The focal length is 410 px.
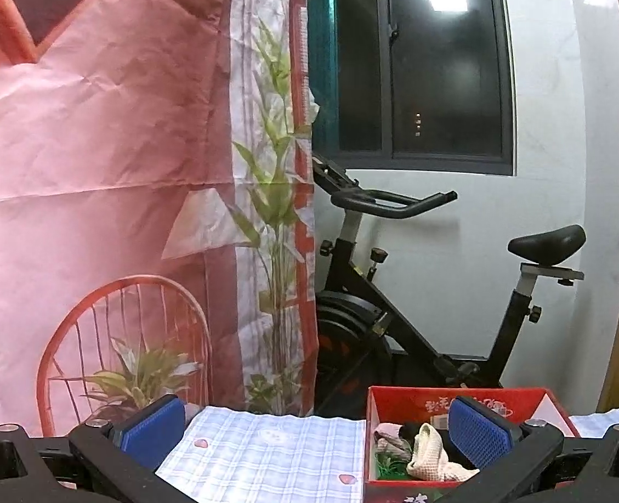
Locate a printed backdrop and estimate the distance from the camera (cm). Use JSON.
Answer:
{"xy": [50, 150], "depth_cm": 45.8}

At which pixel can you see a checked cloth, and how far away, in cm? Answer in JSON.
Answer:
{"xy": [270, 457], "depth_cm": 61.5}

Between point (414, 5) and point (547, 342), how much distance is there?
4.758ft

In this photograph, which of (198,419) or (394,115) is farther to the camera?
(394,115)

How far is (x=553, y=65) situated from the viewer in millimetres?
1175

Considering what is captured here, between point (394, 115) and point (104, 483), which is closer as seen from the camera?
point (104, 483)

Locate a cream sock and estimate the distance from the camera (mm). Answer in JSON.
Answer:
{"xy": [426, 457], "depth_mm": 424}

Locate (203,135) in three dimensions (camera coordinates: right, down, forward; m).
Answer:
(-0.202, -0.226, 0.750)

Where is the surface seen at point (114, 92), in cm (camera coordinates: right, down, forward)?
(-29.4, -25.0, 54.5)

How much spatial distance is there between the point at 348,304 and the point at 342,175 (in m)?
0.424

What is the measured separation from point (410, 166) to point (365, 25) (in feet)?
2.229

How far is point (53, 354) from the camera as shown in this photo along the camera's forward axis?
18.53 inches

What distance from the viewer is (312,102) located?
5.339ft

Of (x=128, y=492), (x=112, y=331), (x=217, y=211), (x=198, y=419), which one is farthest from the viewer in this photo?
(x=217, y=211)

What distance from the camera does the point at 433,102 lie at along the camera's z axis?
59.19 inches

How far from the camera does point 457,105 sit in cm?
146.5

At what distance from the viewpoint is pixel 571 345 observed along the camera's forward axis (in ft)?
4.093

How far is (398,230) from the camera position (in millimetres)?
1506

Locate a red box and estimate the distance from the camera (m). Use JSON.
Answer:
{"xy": [382, 496], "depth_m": 0.389}

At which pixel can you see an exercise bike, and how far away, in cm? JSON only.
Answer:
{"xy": [395, 319], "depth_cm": 127.9}

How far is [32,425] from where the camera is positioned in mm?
427

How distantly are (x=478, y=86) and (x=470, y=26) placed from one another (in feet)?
0.879
